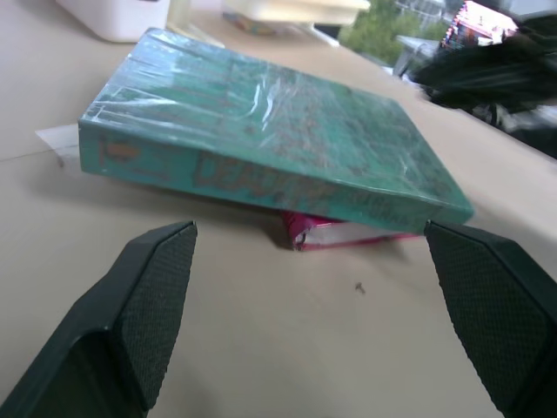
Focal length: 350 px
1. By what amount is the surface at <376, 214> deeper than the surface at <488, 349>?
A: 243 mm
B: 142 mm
B
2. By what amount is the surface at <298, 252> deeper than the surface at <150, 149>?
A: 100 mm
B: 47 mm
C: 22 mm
B
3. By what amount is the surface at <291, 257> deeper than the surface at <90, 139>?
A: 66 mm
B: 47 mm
B
